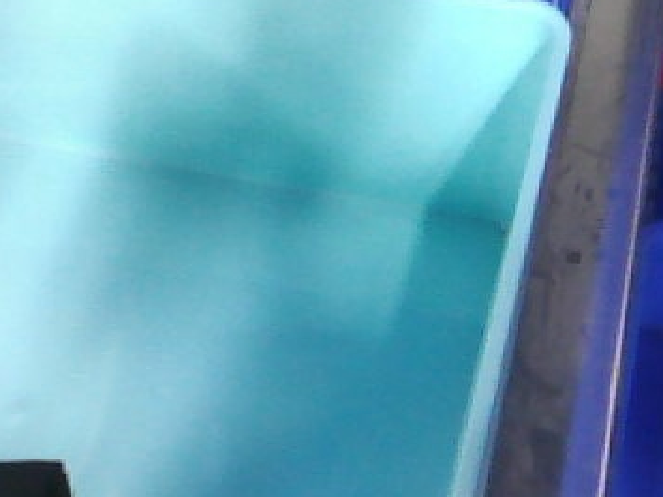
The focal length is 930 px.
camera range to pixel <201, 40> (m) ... 0.297
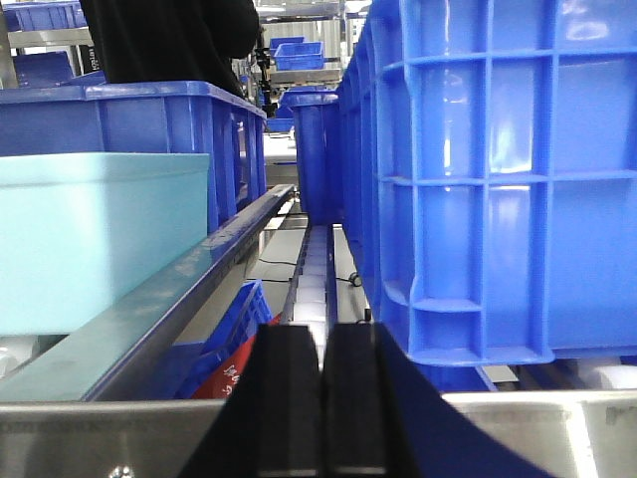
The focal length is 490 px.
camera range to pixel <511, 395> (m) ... 0.183
